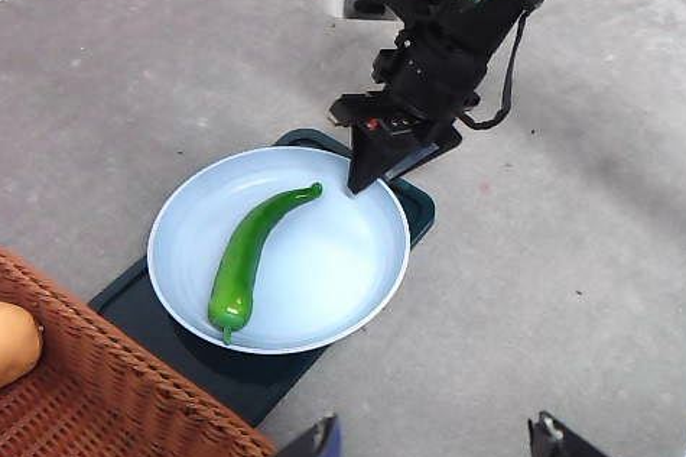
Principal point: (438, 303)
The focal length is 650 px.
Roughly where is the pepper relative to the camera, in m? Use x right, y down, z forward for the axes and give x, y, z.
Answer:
(-0.144, -0.040, 0.518)
